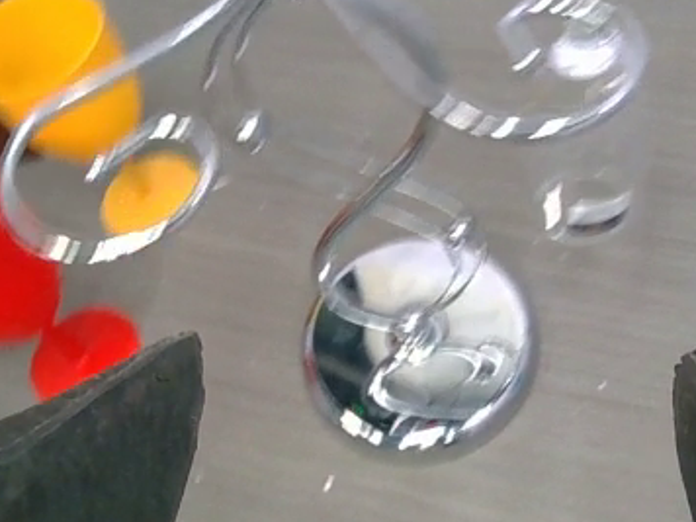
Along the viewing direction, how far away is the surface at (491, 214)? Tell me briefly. I'd say 57.2 centimeters.
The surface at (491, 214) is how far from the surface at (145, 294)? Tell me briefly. That's roughly 24.3 centimeters.
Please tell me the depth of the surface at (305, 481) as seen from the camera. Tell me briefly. Approximately 50.9 centimeters.
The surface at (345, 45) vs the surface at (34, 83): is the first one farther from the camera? yes
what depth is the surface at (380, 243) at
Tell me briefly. 57.8 centimeters from the camera.
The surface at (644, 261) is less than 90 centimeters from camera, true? yes
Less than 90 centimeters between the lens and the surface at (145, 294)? yes
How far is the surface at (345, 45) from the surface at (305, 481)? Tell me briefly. ~34.4 centimeters
